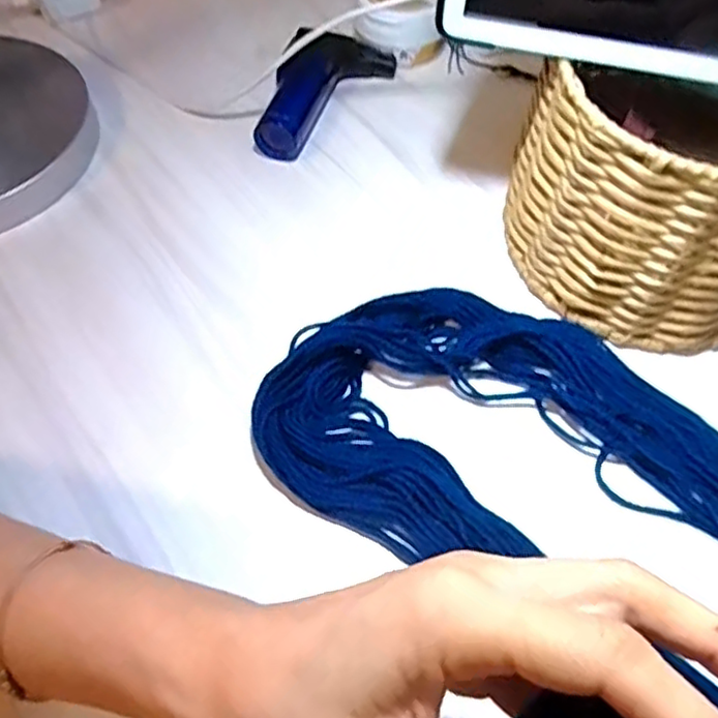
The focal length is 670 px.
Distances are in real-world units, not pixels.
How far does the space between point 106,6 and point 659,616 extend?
55.3 cm

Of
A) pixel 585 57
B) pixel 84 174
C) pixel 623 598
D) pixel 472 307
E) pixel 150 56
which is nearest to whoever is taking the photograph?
pixel 623 598

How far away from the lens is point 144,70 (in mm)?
488

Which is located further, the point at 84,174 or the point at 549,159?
the point at 84,174

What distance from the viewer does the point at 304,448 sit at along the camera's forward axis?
0.960ft

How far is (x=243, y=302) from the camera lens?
15.51 inches

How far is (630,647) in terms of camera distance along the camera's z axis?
0.142m

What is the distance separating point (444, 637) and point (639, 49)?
0.855ft

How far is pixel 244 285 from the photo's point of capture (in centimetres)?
39.7

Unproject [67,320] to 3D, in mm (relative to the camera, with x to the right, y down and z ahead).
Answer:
(-153, -20, 353)

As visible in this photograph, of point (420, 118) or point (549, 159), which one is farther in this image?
point (420, 118)

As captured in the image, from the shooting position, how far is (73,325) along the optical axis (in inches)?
13.91

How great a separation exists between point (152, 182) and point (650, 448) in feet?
1.035

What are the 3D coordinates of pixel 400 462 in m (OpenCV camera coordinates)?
(0.018, 0.045, 0.290)

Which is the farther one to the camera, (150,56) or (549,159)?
(150,56)

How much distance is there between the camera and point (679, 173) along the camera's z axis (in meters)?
0.262

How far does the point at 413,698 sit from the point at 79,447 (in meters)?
0.219

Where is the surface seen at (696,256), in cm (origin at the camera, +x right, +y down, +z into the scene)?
(14.7, -4.5, 29.3)

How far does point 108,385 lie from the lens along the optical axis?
0.342 metres

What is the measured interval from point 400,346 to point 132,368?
14.3 centimetres

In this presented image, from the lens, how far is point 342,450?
0.293 meters

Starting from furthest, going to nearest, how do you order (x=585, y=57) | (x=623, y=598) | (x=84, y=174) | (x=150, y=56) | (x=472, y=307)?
(x=150, y=56)
(x=84, y=174)
(x=472, y=307)
(x=585, y=57)
(x=623, y=598)

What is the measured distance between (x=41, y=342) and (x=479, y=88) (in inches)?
13.10
